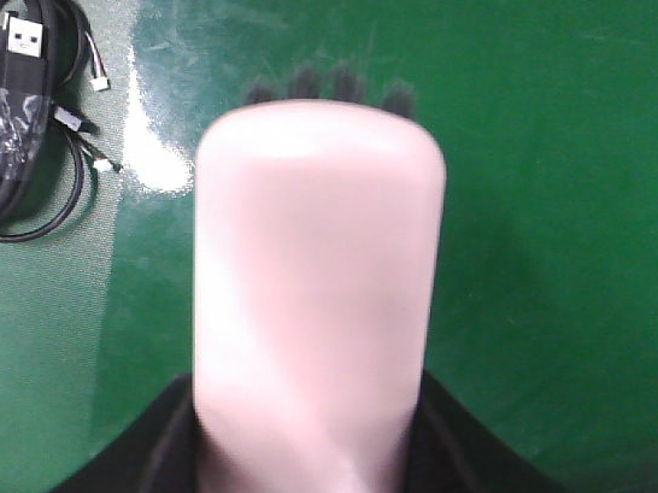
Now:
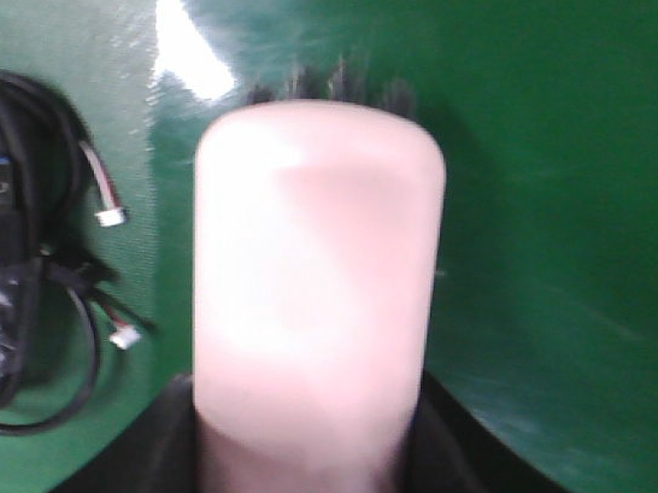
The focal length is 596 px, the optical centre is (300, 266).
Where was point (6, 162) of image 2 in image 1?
[40, 25]
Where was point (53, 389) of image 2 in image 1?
[41, 219]
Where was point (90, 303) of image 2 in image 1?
[78, 143]
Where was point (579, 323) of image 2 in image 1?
hidden
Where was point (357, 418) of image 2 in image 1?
moved
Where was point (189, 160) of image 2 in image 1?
[155, 47]
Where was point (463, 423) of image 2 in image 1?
on the gripper
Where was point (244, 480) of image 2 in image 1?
on the gripper
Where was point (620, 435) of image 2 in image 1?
hidden
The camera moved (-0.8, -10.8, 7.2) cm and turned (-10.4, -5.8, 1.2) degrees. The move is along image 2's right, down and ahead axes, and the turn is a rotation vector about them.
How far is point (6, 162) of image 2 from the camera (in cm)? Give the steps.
In image 1: (40, 25)
Lens distortion: small
Corrected for the turn = (40, 25) rotated by (10.4, 5.8, -1.2) degrees = (82, -94)
Shift in y = -94 − 162 = -256 px
Pixels from centre = -94 − 266 = -360 px
Depth = (focal length × move down − pixels from centre × move ahead) ÷ shift = (596 × (-10.8) − (-360) × 7.2) ÷ (-256) = (-6436.8 − (-2592)) ÷ (-256) = -3844.8 ÷ (-256) = 15.0 cm
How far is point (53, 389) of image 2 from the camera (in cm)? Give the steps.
In image 1: (41, 219)
Lens distortion: small
Corrected for the turn = (41, 219) rotated by (10.4, 5.8, -1.2) degrees = (101, 116)
Shift in y = 116 − 389 = -273 px
Pixels from centre = 116 − 266 = -150 px
Depth = (focal length × move down − pixels from centre × move ahead) ÷ shift = (596 × (-10.8) − (-150) × 7.2) ÷ (-273) = (-6436.8 − (-1080)) ÷ (-273) = -5356.8 ÷ (-273) = 19.6 cm
